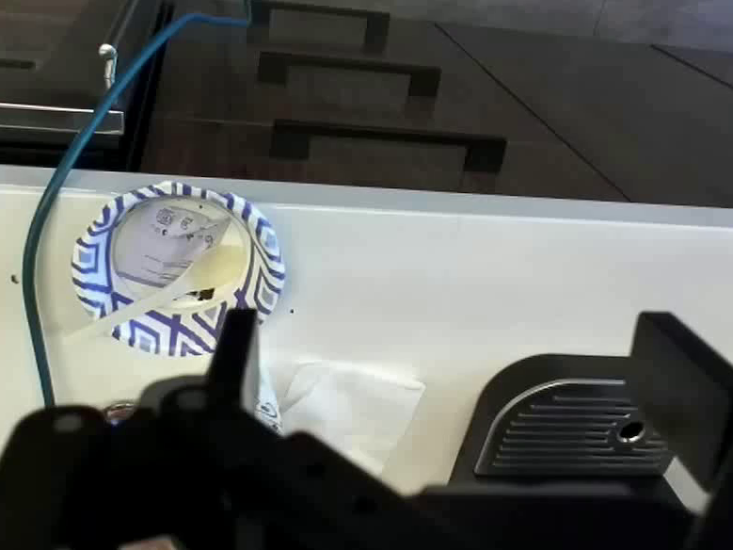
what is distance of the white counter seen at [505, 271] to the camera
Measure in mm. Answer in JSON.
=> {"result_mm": 558}
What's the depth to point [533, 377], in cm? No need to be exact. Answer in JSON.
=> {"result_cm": 58}
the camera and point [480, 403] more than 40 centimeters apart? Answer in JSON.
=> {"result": true}
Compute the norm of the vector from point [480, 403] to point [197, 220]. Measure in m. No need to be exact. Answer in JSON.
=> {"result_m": 0.30}
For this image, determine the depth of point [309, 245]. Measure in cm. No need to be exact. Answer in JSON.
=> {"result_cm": 52}
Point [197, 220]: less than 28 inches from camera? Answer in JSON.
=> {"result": true}
